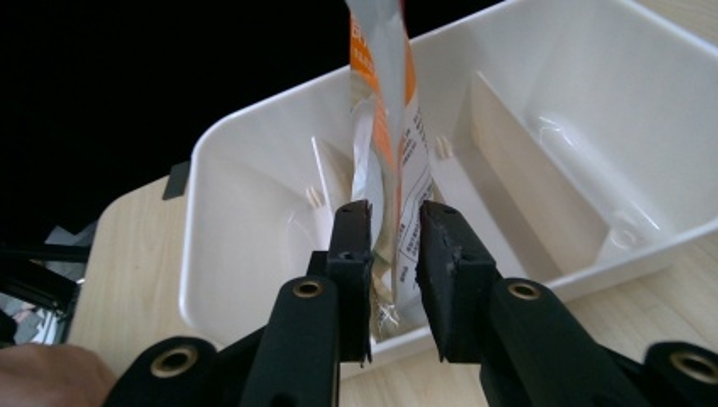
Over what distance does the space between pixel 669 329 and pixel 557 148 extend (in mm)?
123

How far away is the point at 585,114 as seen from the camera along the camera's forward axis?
0.754 feet

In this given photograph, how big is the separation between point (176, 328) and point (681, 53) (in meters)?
0.320

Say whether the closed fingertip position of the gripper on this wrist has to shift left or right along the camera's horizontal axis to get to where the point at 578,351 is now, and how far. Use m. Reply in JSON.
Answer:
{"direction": "right", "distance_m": 0.024}

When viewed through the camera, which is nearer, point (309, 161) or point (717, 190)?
point (717, 190)

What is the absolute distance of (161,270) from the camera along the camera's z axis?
0.962 feet

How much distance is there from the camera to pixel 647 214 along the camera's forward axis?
0.202 m

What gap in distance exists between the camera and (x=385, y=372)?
0.644ft

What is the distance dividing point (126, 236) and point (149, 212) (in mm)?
29

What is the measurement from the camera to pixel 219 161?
218 mm

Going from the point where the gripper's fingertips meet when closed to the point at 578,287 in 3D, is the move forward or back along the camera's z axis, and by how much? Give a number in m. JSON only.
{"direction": "forward", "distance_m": 0.049}

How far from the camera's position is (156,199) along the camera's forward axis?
0.352 m

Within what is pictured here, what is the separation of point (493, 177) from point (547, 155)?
72 millimetres

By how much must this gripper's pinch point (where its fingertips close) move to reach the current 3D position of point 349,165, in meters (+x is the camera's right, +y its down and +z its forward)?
(-0.014, -0.035, 0.138)

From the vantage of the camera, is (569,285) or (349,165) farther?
(349,165)

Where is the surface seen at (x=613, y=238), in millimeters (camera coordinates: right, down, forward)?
(141, 19, 201)

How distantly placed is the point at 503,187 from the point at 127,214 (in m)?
0.336

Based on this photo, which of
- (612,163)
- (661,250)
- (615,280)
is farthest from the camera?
(612,163)

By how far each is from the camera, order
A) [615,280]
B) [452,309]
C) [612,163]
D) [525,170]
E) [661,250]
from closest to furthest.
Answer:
[452,309] < [661,250] < [615,280] < [525,170] < [612,163]

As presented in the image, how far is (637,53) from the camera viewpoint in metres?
0.178

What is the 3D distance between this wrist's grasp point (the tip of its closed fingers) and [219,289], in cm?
9.9

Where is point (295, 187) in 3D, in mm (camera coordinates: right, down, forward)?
(-45, -12, 267)

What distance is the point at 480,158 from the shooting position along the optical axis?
0.256 meters

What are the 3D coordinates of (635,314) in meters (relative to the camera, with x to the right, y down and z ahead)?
(0.135, 0.053, 0.176)

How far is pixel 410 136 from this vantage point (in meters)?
0.162

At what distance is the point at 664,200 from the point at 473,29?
138 millimetres

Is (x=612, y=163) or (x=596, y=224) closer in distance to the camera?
(x=596, y=224)
